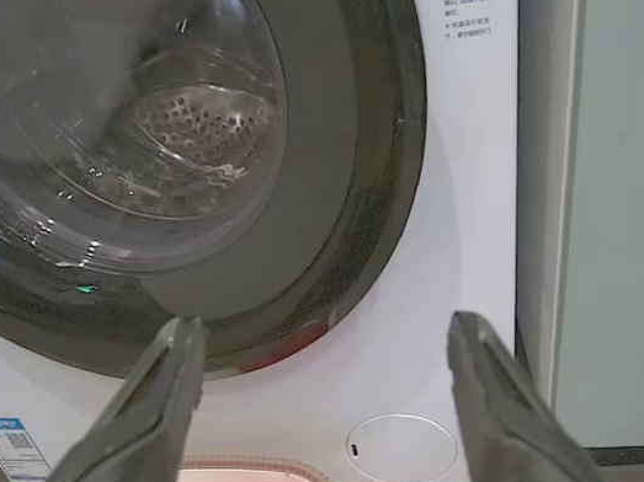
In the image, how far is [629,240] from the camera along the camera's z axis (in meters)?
0.466

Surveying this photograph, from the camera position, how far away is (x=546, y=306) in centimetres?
52.1

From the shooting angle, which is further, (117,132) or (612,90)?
(117,132)

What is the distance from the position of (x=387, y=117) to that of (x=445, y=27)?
0.235 ft

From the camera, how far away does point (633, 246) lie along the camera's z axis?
1.540 ft

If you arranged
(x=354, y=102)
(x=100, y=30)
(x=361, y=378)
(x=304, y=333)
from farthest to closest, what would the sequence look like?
(x=361, y=378) → (x=304, y=333) → (x=100, y=30) → (x=354, y=102)

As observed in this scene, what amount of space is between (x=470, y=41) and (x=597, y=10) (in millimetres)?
81

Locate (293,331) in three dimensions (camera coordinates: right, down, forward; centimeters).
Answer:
(-2.3, 7.5, 49.0)

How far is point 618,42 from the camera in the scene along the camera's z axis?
1.280ft

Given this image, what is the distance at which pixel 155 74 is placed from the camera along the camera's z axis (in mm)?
453

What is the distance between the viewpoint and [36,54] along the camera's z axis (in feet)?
1.507

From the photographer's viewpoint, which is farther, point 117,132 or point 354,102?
point 117,132

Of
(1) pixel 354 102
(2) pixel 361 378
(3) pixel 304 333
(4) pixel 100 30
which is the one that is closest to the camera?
(1) pixel 354 102

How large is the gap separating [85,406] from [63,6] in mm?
411

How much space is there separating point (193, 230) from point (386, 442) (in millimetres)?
294

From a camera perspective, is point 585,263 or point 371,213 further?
point 585,263

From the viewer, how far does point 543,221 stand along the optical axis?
48.4cm

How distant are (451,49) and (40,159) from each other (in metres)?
0.349

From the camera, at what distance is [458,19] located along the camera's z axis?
0.387m

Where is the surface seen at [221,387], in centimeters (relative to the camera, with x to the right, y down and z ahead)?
(-10.1, 14.8, 60.0)

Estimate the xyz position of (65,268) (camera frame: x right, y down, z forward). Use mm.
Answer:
(-226, 26, 530)

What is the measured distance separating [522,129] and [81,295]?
39.3 cm

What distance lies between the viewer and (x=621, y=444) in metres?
0.589
